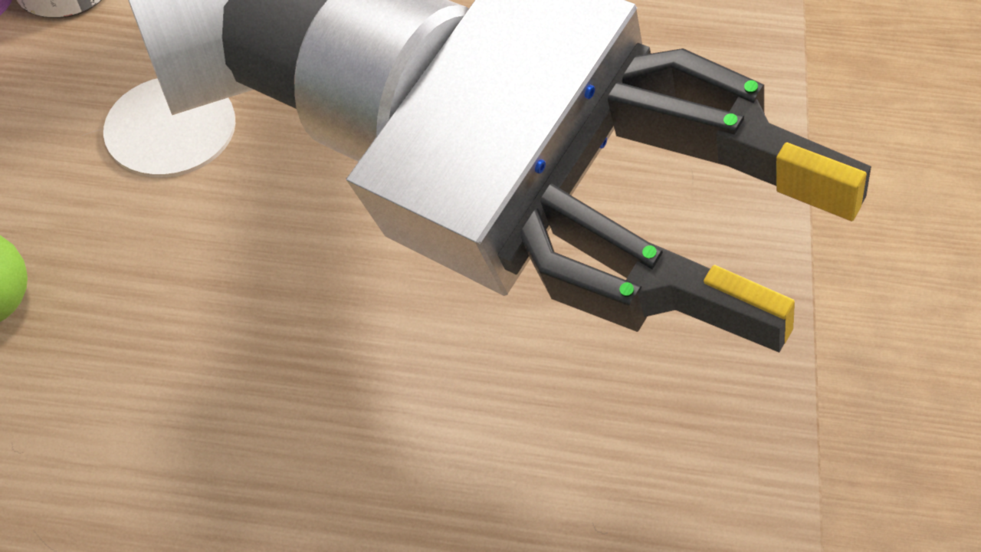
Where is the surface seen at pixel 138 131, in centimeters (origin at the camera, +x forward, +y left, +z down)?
(72.8, 24.5, -10.1)

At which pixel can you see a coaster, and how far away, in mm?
[164,136], 726 mm

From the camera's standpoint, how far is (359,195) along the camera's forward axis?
1.254 ft

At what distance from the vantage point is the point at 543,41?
1.247 feet

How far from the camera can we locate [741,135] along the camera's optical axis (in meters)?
0.358

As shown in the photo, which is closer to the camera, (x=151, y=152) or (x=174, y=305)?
(x=174, y=305)

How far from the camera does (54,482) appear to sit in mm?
594

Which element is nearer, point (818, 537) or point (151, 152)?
point (818, 537)

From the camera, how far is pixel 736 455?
0.607 m

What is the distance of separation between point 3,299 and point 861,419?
1151 mm

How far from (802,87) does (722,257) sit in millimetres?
169

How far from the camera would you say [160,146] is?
72.1 centimetres

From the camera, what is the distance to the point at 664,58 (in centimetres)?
37.6

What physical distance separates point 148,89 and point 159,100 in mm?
14

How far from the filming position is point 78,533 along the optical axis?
578mm

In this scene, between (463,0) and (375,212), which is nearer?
(375,212)

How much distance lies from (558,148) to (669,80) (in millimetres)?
50

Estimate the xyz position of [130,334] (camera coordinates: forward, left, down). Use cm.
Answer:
(64.6, 22.2, 3.6)
